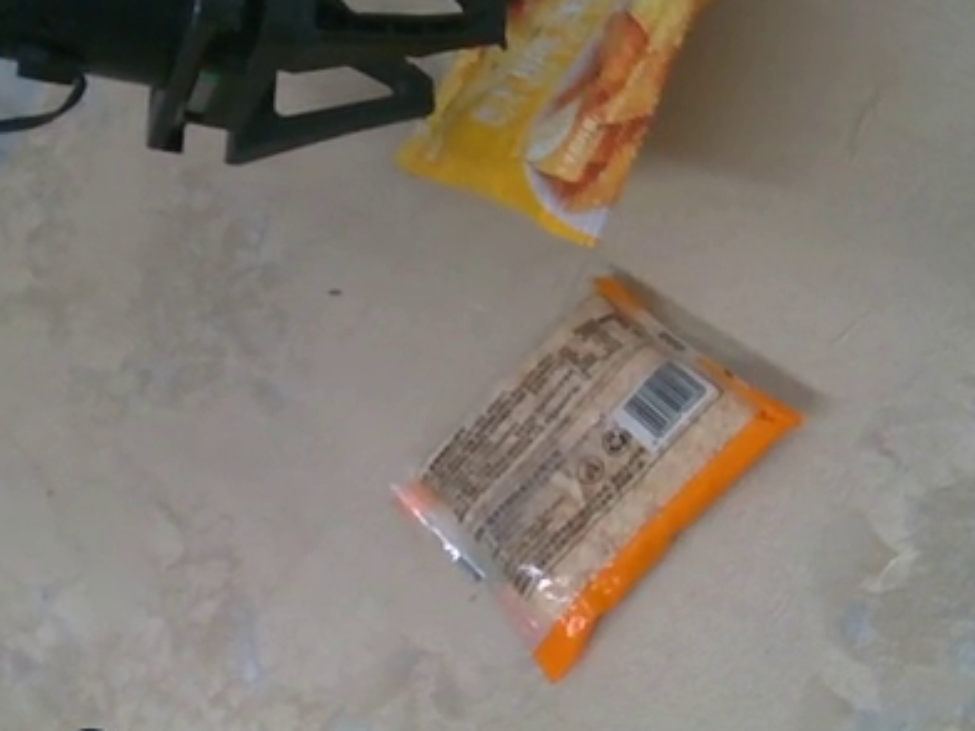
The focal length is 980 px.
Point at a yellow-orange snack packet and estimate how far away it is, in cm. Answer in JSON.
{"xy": [618, 433], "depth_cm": 28.0}
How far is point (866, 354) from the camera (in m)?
0.261
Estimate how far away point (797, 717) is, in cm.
24.7
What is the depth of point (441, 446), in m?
0.309
